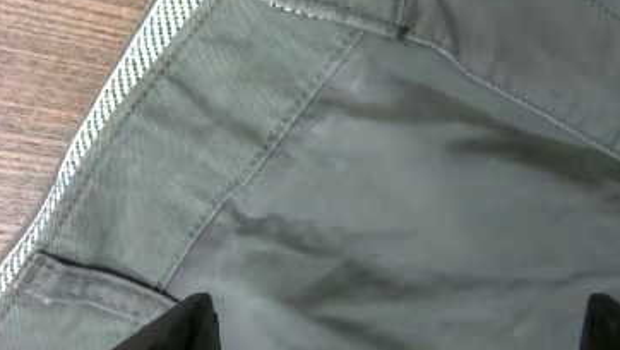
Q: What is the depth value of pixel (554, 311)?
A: 19.8cm
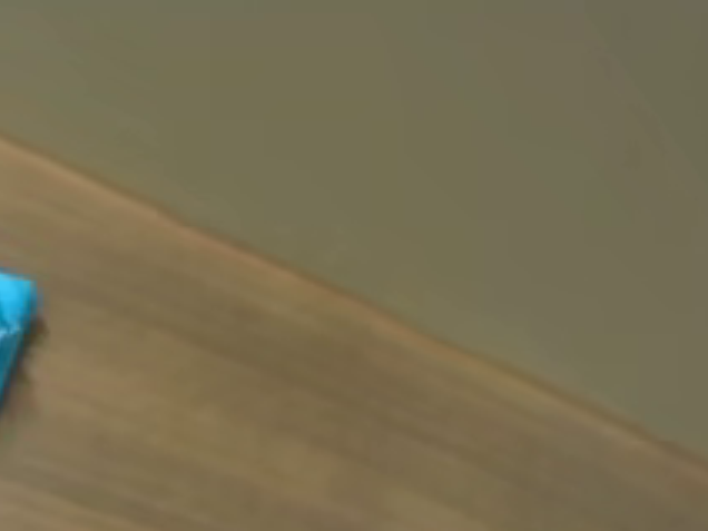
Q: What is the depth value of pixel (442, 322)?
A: 80.4cm
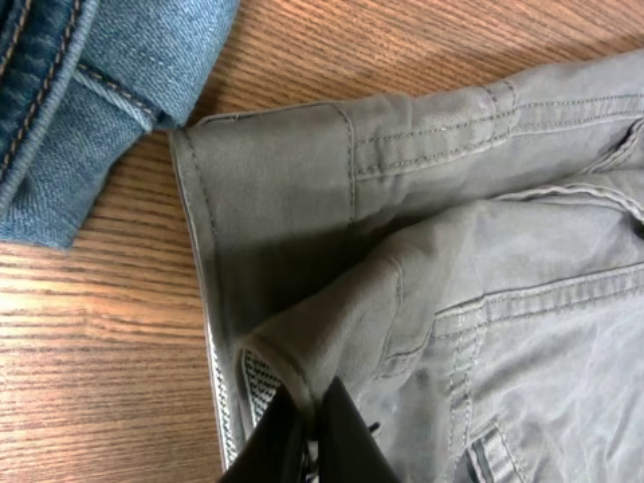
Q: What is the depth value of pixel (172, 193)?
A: 10.8cm
